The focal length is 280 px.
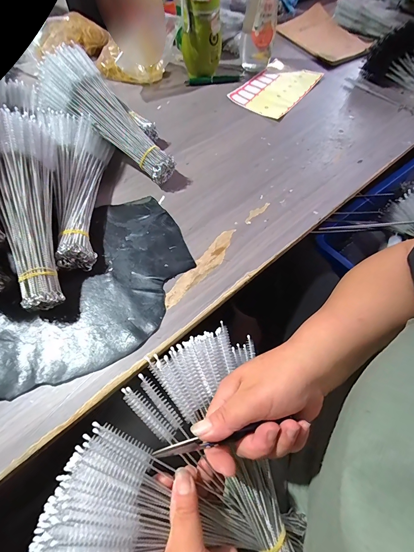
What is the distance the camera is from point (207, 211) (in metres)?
0.423

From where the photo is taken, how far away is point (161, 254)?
1.255 feet

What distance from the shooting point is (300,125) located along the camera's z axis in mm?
506

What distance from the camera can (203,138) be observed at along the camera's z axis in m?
0.492

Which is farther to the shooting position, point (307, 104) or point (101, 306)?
point (307, 104)

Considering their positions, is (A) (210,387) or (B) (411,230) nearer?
(A) (210,387)

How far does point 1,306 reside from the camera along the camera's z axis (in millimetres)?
339

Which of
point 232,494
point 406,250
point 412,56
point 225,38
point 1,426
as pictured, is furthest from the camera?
point 225,38

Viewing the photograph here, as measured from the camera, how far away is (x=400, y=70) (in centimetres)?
54.5

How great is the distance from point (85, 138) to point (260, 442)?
451 mm

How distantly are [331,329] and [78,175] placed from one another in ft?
1.258

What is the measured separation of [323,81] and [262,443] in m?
0.681

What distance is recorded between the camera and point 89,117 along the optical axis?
1.370 ft

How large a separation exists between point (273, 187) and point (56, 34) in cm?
58.0

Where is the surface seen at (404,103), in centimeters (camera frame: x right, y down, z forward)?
(39.0, -34.1, 54.5)

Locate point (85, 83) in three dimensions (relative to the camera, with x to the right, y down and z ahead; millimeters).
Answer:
(-179, -283, 406)

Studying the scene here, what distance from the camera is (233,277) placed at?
37.0 centimetres

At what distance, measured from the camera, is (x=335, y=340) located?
0.242 meters

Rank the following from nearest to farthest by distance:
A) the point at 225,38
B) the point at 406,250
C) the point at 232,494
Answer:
the point at 232,494, the point at 406,250, the point at 225,38

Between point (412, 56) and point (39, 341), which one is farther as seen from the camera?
point (412, 56)

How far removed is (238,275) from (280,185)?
7.07 inches

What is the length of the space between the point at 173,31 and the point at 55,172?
368 millimetres

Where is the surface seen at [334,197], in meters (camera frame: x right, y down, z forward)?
(0.202, -0.125, 0.437)
